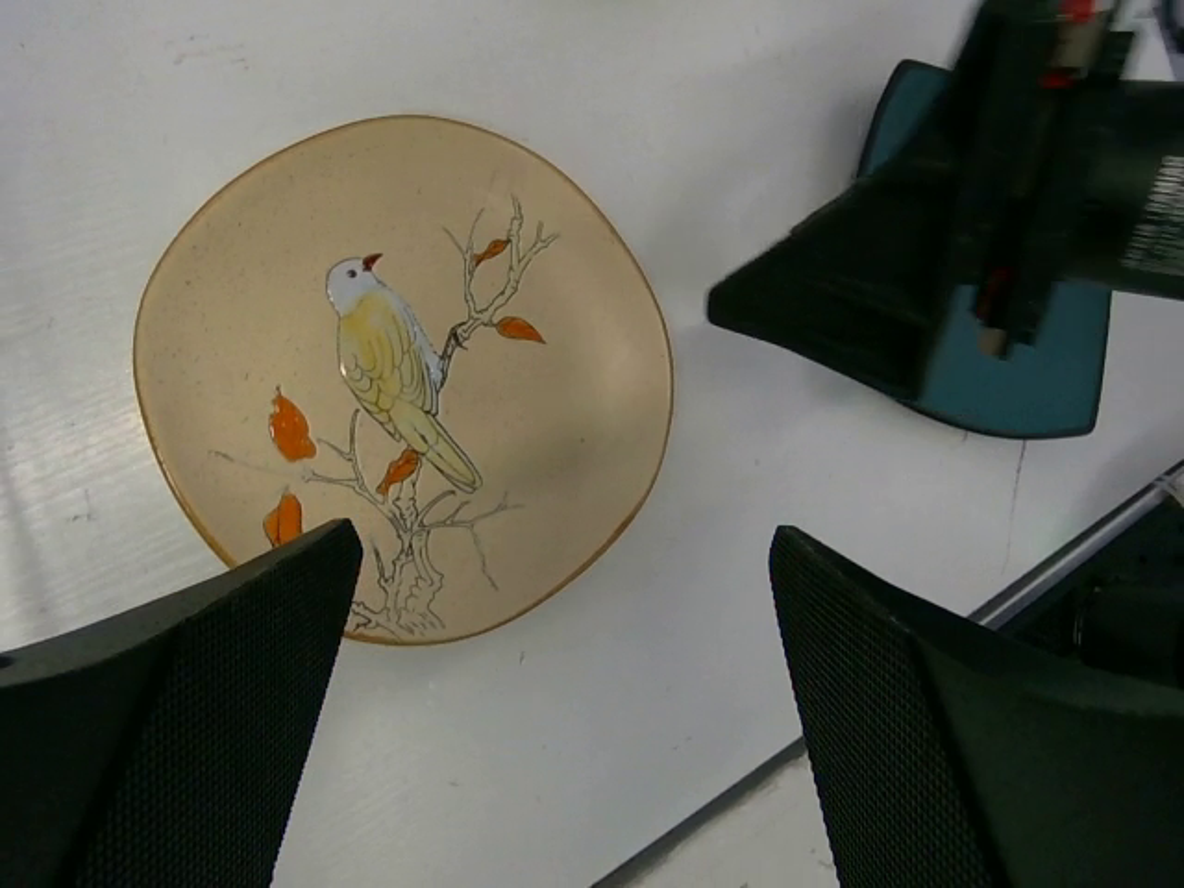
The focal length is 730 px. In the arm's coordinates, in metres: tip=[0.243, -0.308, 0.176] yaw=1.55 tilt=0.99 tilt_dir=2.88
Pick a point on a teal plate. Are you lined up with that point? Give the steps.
Teal plate: pixel (1036, 380)
Going straight down, the gripper lands at: (443, 515)
Offset right in the image ≈ 0.317 m
Offset up in the image ≈ 0.075 m
Image right, in the arm's axes = (cos(yaw), sin(yaw)) = (cos(1.55), sin(1.55)) = (0.021, 1.000)
Image up, in the arm's axes = (-sin(yaw), cos(yaw)) = (-1.000, 0.021)
Move = offset right × image right + offset up × image up = 0.317 × (0.021, 1.000) + 0.075 × (-1.000, 0.021) = (-0.068, 0.319) m
Target = tip + move = (0.243, -0.308) + (-0.068, 0.319) = (0.175, 0.011) m
Length of the move = √((-0.068)² + 0.319²) = 0.326 m
Lined up (within 0.02 m)? 0.326 ≥ 0.02, so no
